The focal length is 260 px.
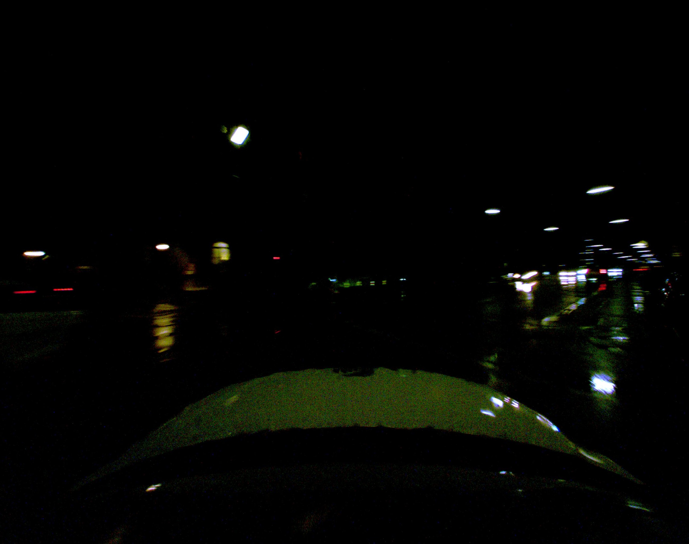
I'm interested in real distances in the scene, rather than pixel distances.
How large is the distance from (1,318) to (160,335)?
337 centimetres

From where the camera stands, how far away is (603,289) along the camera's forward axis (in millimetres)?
34161

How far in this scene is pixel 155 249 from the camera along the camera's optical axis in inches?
942

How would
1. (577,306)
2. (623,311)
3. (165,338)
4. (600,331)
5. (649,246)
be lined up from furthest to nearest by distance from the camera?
(649,246) → (577,306) → (623,311) → (600,331) → (165,338)

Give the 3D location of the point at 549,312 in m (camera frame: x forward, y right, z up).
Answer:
(9.16, 7.13, -1.48)

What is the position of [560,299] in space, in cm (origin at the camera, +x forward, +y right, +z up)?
(1289, 1056, -142)

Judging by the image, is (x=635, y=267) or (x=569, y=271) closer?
(x=635, y=267)

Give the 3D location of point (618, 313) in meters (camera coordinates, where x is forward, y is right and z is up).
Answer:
(8.91, 9.31, -1.47)

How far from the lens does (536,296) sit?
1398 centimetres

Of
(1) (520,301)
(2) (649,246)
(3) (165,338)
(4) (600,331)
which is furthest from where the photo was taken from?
(2) (649,246)

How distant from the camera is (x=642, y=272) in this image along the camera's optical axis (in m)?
21.1

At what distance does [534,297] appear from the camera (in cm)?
1351

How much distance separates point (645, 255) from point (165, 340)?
3237cm

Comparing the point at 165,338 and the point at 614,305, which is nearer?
the point at 165,338

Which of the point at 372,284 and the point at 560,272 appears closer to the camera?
the point at 372,284

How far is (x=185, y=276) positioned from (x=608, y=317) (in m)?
26.7

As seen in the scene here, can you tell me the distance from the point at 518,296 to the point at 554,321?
25.7 ft

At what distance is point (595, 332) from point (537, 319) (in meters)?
1.53

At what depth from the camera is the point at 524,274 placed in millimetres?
35103

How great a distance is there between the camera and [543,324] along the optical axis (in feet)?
23.6

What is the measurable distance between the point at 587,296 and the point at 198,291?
2733 cm

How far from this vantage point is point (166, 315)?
962 centimetres

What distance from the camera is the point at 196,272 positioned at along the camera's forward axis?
2228 centimetres
